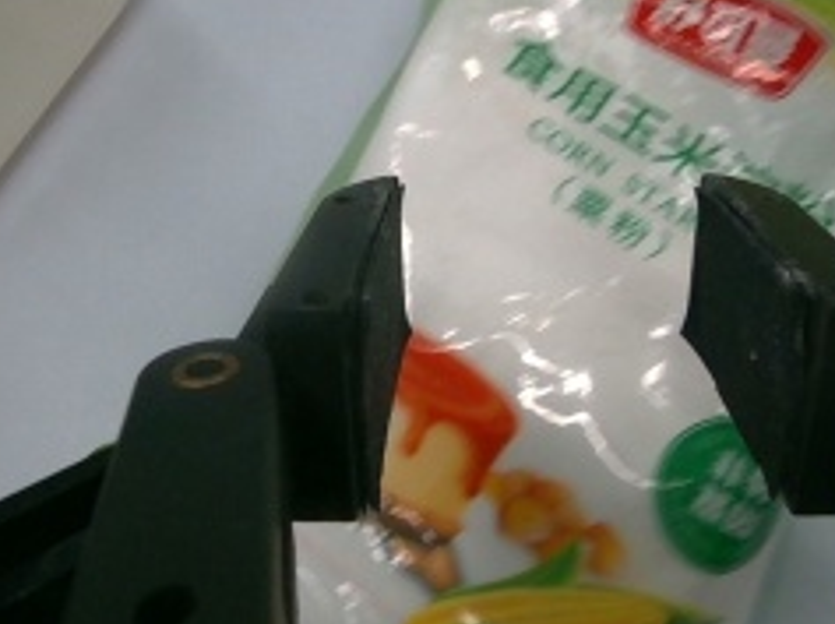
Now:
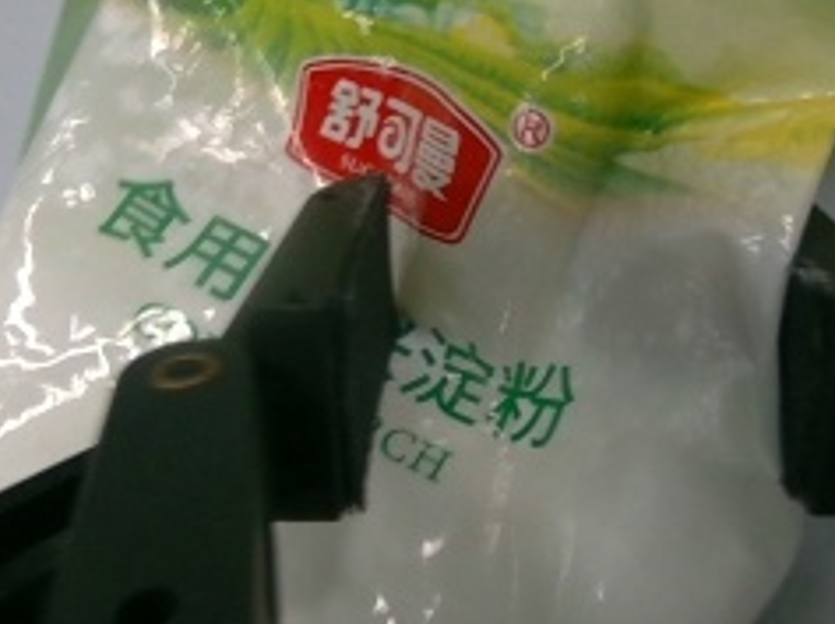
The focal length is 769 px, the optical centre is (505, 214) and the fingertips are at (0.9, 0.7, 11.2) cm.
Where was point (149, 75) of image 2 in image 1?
out of view
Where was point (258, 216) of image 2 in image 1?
[607, 68]
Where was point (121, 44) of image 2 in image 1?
out of view
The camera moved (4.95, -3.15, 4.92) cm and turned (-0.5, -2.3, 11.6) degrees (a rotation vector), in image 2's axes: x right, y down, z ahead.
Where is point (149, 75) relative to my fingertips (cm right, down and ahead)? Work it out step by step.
Match in image 1: out of view, so can't triangulate
Depth ≈ 11.5 cm
Right of the camera = (x - centre x) × depth / focal length = (149 - 505) × 11.5 / 769 = -5.3 cm
Down from the camera = (y - centre y) × depth / focal length = (75 - 214) × 11.5 / 769 = -2.1 cm
From the fingertips = (right, down, depth) - fingertips = (-5.3, -2.1, 11.5) - (0.9, 0.7, 11.2) = (-6.2, -2.8, 0.3) cm
Would the fingertips close on that exact spot? no
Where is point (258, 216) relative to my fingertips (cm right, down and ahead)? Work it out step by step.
Match in image 1: (607, 68)
Lens distortion: small
Corrected for the turn = (607, 68) rotated by (0.5, 2.3, -11.6) degrees = (606, 39)
Disparity in x = 606 - 258 = 348 px
Pixels from centre = 606 - 505 = 101 px
Depth = (focal length × move right - pixels from centre × move ahead) / disparity = (769 × 4.95 - 101 × 4.92) / 348 = (3806.55 - 496.92) / 348 = 3309.63 / 348 = 9.5 cm
Right of the camera = (x - centre x) × depth / focal length = (258 - 505) × 9.5 / 769 = -3.1 cm
Down from the camera = (y - centre y) × depth / focal length = (216 - 214) × 9.5 / 769 = 0.0 cm
From the fingertips = (right, down, depth) - fingertips = (-3.1, 0.0, 9.5) - (0.9, 0.7, 11.2) = (-4.0, -0.7, -1.7) cm
Would the fingertips close on that exact spot? maybe
